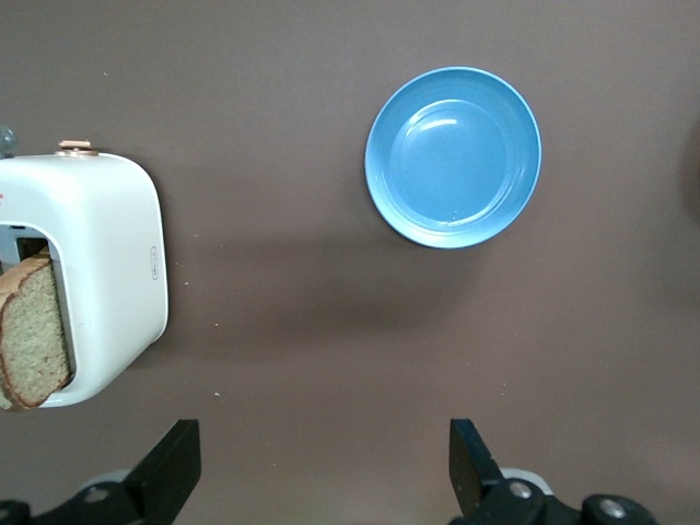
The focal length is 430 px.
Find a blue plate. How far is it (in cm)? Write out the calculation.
Location: (454, 156)
Opposite edges: (453, 67), (453, 247)
Apparent size = 247 - 67 = 180 px
Real size ~ 19.8 cm
Depth = focal length * real size / apparent size = 430 * 19.8 / 180 = 47.3 cm
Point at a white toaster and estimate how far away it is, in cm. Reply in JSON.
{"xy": [104, 275], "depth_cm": 37.6}
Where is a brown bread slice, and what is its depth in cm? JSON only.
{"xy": [33, 340], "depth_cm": 32.8}
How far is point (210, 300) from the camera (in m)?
0.53
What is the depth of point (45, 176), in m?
0.34
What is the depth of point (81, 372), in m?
0.37
